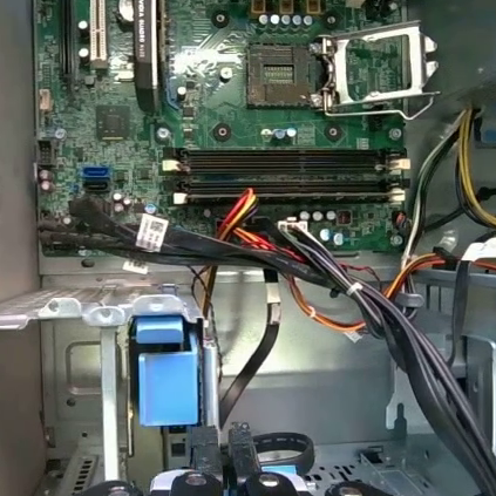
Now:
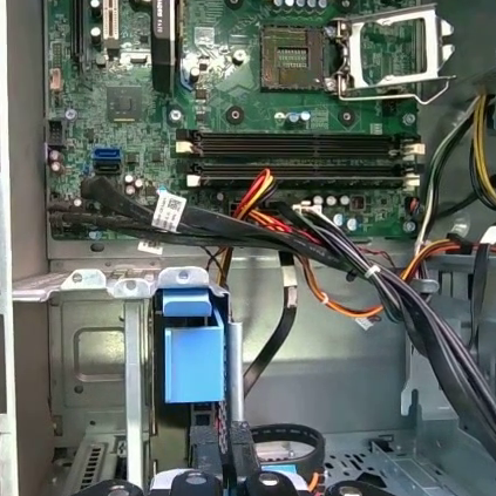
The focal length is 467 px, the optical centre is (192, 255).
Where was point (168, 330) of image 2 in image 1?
[142, 355]
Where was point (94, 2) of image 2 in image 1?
[82, 24]
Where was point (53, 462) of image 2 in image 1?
[46, 474]
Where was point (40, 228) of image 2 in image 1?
[30, 246]
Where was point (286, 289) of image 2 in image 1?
[270, 305]
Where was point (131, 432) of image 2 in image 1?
[109, 454]
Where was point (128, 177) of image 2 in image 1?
[117, 195]
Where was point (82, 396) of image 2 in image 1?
[74, 409]
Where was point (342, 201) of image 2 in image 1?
[329, 216]
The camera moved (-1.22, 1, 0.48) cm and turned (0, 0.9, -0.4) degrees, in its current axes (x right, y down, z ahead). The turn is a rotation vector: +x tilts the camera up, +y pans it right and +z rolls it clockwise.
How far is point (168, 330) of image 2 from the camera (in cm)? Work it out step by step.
Same point in image 1: (142, 355)
Lens distortion: small
Corrected for the turn = (142, 355) rotated by (0, -0.9, 0.4) degrees = (134, 355)
Shift in x = 134 - 168 = -34 px
Pixels from centre = 134 - 192 = -58 px
Depth = (focal length × move right - pixels from centre × move ahead) / shift = (467 × (-1.22) - (-58) × 0.48) / (-34) = (-569.74 - (-27.84)) / (-34) = -541.9 / (-34) = 15.9 cm
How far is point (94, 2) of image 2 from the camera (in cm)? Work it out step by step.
Same point in image 1: (82, 24)
Lens distortion: small
Corrected for the turn = (82, 24) rotated by (0, -0.9, 0.4) degrees = (76, 22)
Shift in y = 22 - 2 = 20 px
Pixels from centre = 22 - 255 = -233 px
Depth = (focal length × move down - pixels from centre × move ahead) / shift = (467 × 1 - (-233) × 0.48) / 20 = (467 - (-111.84)) / 20 = 578.84 / 20 = 28.9 cm
